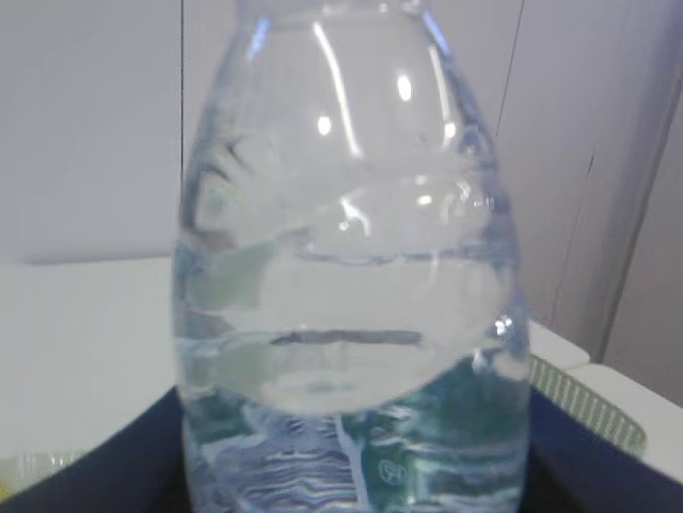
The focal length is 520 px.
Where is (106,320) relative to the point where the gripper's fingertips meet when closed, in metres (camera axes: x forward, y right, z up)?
(0.661, -0.351, -0.087)

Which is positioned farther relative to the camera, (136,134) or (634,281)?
(634,281)

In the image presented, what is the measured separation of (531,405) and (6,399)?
657 mm

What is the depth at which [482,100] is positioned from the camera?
1279 millimetres

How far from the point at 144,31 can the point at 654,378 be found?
192.6 centimetres

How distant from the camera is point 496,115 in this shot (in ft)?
4.325

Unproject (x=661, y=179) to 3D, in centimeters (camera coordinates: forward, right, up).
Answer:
(175.2, 105.5, 19.9)

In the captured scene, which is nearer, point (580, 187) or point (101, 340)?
point (101, 340)

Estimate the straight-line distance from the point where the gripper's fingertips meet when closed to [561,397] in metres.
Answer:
0.533

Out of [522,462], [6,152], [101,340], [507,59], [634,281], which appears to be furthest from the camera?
[634,281]

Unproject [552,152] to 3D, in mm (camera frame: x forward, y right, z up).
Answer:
(1473, 587, 243)

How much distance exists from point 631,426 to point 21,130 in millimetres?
948

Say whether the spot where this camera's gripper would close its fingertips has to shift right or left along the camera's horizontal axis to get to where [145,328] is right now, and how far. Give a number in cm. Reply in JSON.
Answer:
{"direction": "left", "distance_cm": 28.8}

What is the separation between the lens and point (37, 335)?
723mm

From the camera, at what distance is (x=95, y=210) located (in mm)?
958

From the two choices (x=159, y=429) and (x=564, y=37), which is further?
(x=564, y=37)

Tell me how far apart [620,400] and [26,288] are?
91.0 centimetres

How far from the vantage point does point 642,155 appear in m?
1.689

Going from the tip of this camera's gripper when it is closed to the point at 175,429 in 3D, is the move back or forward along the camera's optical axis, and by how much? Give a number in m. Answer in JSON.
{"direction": "back", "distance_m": 0.038}

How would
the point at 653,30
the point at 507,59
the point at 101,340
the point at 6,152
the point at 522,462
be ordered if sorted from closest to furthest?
the point at 522,462
the point at 101,340
the point at 6,152
the point at 507,59
the point at 653,30

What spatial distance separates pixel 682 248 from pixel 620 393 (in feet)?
4.181

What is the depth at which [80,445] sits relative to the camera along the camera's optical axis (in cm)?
53.1

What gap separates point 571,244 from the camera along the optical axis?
5.464ft

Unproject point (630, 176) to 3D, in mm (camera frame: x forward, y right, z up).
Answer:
(1699, 924, 200)

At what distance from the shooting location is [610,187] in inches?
65.86

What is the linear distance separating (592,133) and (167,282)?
125.0cm

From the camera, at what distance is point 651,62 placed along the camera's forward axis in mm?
1521
